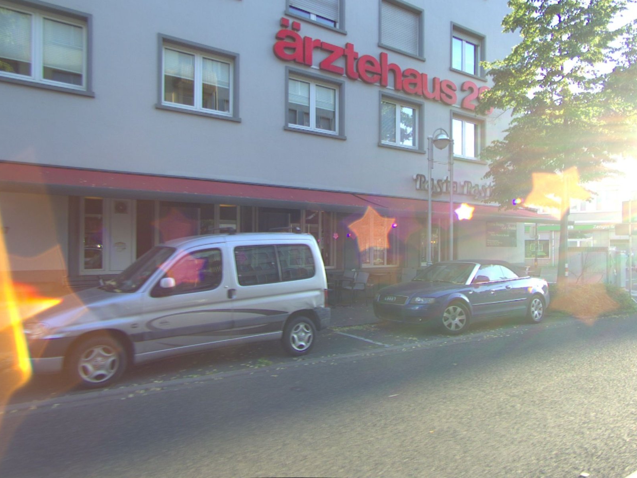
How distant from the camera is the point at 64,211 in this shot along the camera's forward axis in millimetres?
7885

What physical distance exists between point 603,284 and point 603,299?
0.45 m

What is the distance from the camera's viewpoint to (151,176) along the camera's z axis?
27.8 ft

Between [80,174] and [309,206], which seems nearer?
[80,174]

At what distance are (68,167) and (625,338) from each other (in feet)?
35.5

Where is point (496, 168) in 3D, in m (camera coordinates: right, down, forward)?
(5.69, -2.17, 12.90)

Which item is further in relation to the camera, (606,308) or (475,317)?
(606,308)

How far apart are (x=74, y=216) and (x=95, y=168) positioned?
3.51 ft

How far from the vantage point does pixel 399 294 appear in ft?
24.8

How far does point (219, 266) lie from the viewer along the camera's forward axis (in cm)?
519

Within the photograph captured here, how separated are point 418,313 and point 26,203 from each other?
26.0ft

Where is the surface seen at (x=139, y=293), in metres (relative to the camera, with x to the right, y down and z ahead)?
(-2.08, 0.61, 4.46)

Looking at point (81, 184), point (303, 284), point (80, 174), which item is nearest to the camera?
point (303, 284)

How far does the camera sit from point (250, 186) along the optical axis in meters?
9.36

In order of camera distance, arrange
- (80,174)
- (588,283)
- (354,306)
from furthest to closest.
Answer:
1. (588,283)
2. (354,306)
3. (80,174)

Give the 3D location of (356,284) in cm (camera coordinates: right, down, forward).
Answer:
(101, 118, 1072)

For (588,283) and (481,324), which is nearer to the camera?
(481,324)

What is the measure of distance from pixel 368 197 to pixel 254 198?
13.5ft

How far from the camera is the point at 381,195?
1200cm

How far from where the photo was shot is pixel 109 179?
7261 millimetres

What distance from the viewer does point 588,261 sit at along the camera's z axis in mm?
12704

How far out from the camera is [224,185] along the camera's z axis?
889cm

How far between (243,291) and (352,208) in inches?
197
